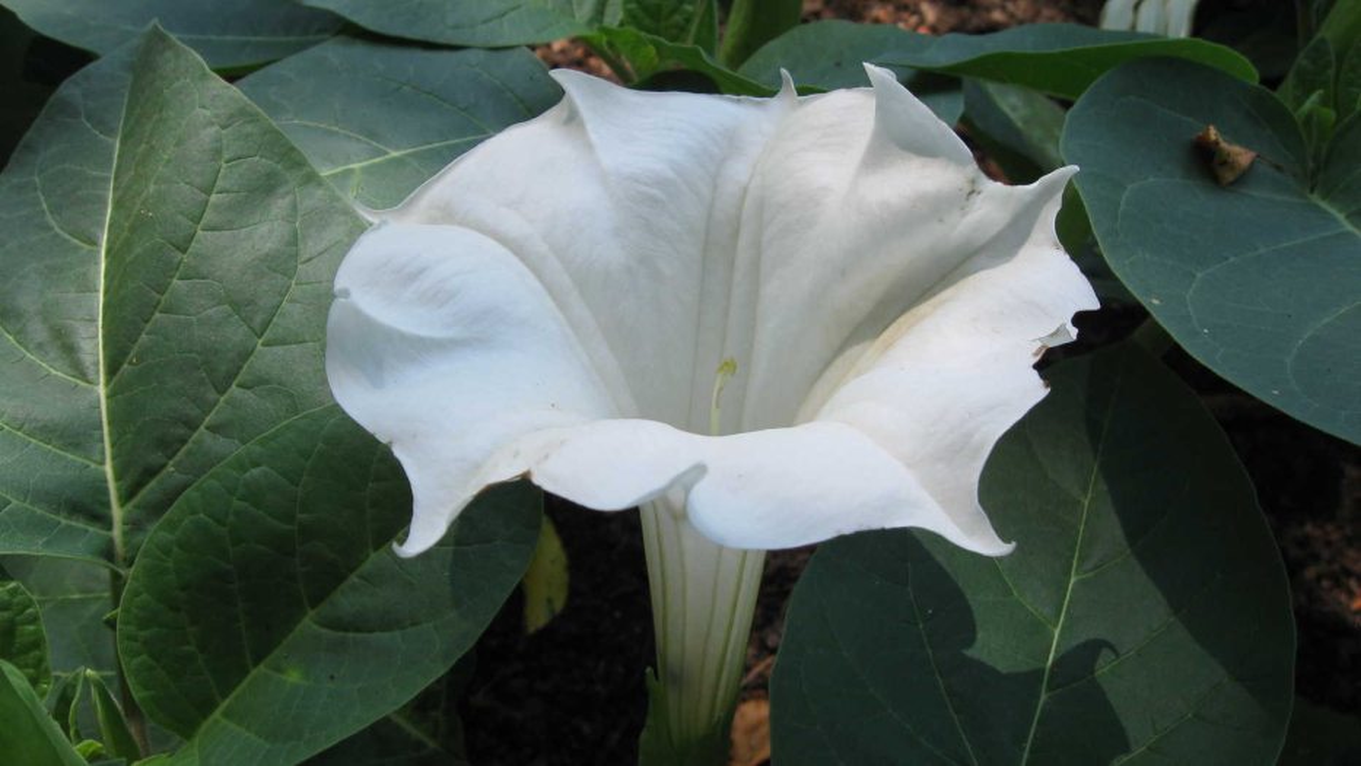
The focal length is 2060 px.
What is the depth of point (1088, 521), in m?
0.351
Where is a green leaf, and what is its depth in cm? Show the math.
Location: (976, 56)
Edges: (753, 56), (1256, 73)
Size in pixels = sqrt((1256 - 753)^2 + (73 - 56)^2) = 503 px
Physical size: about 10.0 cm
Distance from the camera = focal length * physical size / size in pixels = 2060 * 10.0 / 503 = 41.0 cm
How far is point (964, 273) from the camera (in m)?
0.322
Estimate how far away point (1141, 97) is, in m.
0.391
